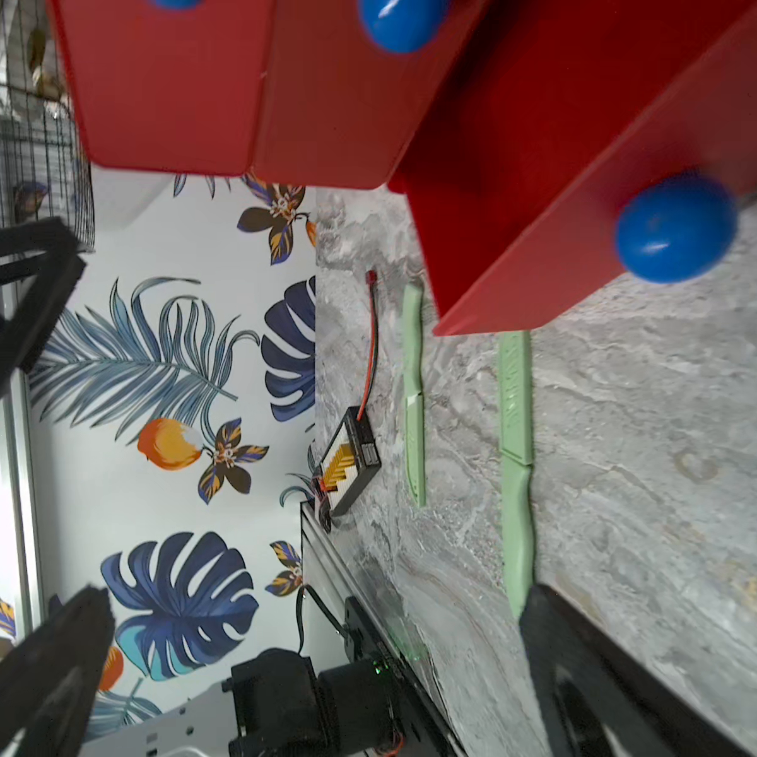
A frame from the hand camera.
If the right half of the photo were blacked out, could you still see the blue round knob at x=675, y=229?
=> No
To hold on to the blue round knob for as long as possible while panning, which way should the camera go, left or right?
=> Right
